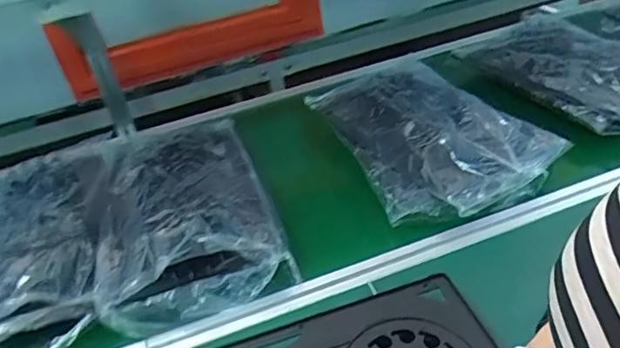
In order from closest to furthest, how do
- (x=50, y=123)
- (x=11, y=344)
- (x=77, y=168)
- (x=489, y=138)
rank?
(x=11, y=344) → (x=489, y=138) → (x=77, y=168) → (x=50, y=123)

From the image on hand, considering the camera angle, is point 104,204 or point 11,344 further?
point 104,204

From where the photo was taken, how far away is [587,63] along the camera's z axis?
0.952m

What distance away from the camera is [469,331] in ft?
1.947

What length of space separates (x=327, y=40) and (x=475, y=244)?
83.6cm

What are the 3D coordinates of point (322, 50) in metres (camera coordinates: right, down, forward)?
(0.036, -0.347, 1.409)

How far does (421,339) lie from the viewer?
0.590 metres

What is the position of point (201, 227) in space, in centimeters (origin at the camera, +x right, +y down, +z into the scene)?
(-15.5, 7.7, 71.6)

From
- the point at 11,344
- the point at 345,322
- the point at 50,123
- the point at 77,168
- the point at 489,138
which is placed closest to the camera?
the point at 345,322

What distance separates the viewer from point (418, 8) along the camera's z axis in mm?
1433

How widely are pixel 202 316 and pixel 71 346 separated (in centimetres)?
18.3

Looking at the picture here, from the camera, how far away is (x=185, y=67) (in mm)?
1342

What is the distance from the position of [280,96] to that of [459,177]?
57.5 centimetres

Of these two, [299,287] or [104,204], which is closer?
[299,287]

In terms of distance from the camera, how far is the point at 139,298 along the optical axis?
0.696m

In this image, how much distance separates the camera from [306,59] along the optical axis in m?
1.393

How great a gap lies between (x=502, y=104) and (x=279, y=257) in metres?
0.577

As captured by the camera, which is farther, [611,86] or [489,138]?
[611,86]

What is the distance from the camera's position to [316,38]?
1.395 m

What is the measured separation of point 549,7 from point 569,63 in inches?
23.42

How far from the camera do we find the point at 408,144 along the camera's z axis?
85.9 centimetres

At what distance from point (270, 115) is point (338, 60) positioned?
31.2 cm

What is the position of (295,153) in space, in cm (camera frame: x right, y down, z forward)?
(-3.8, -5.4, 133.3)
